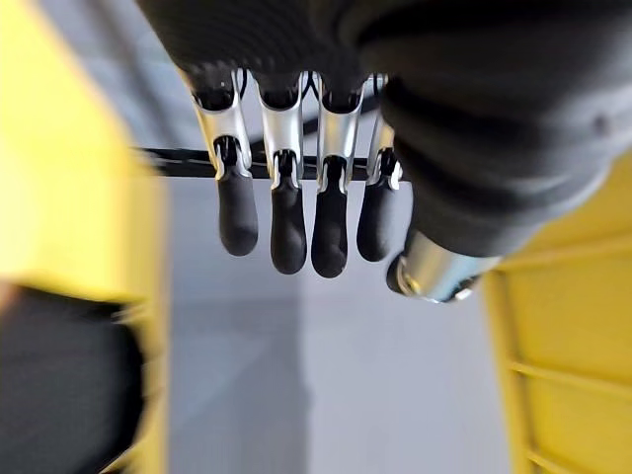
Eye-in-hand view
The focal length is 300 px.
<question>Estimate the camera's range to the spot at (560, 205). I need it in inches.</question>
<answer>2.8 inches</answer>
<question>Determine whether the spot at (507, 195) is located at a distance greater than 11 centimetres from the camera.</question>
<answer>No</answer>
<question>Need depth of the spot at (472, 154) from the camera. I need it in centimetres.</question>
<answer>6.4 centimetres</answer>
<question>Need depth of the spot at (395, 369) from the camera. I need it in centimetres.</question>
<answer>81.0 centimetres</answer>
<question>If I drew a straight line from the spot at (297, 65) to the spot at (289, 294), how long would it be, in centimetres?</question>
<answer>74.5 centimetres</answer>
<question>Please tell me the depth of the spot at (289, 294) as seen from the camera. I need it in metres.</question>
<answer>0.794 metres</answer>
